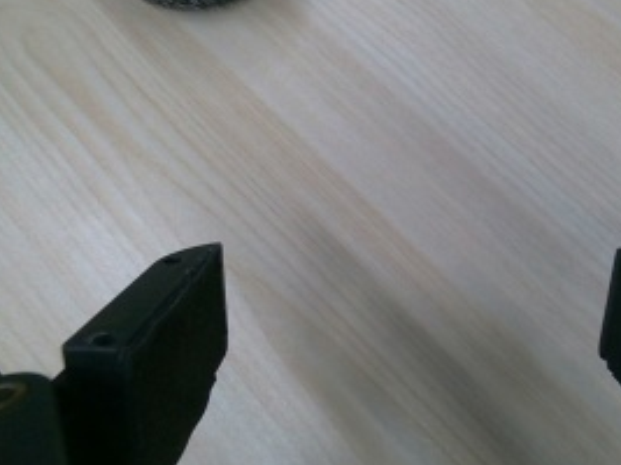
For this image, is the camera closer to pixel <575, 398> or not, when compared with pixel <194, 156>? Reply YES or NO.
YES

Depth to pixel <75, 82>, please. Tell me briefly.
Along the camera's viewing axis, pixel <75, 82> is 16.3 cm out.

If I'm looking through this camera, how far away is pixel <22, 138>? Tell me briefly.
The z-distance from the camera to pixel <22, 138> is 16.4 cm.

